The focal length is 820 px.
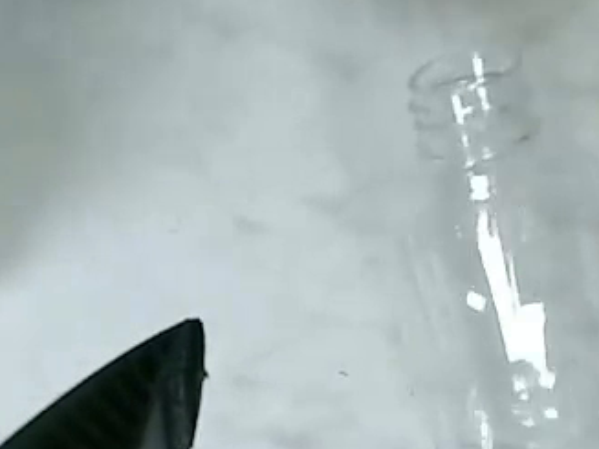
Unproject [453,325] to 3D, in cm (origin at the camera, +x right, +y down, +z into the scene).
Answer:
(3.5, 2.3, 18.7)

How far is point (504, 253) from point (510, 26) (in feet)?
0.156

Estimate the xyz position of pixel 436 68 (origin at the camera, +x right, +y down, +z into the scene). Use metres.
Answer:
(0.027, -0.030, 0.163)

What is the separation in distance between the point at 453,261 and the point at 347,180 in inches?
1.15

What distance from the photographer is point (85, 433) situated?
0.346ft

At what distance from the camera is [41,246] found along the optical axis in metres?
0.193

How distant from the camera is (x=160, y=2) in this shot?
0.165m

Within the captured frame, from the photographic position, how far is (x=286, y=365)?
0.198 metres

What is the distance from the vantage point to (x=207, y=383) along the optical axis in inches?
8.03

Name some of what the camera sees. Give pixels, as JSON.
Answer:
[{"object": "topless clear bottle", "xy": [522, 321]}]

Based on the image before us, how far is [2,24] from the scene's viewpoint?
6.75 inches

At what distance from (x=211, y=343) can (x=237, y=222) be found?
3.4 centimetres

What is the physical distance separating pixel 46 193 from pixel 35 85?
0.083ft

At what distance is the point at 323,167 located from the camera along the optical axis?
0.576 feet

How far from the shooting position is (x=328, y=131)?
0.563 feet
